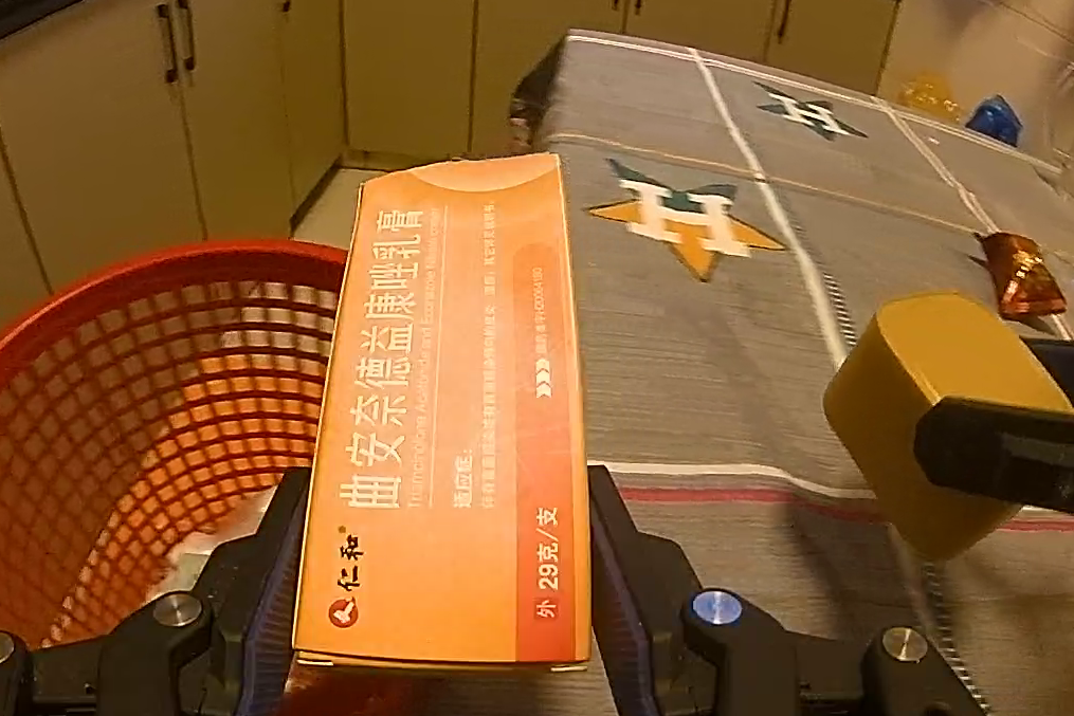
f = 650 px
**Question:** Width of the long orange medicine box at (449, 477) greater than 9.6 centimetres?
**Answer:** No.

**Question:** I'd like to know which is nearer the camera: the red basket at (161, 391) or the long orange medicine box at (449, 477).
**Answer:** The long orange medicine box.

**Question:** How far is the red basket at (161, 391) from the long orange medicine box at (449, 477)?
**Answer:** 22.0 centimetres.

